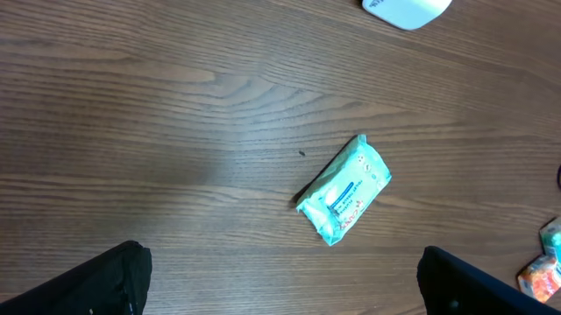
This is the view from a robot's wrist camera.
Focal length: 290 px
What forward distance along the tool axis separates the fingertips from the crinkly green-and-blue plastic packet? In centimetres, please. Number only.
21.5
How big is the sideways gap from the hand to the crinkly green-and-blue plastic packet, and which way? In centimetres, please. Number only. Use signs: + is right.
7.2
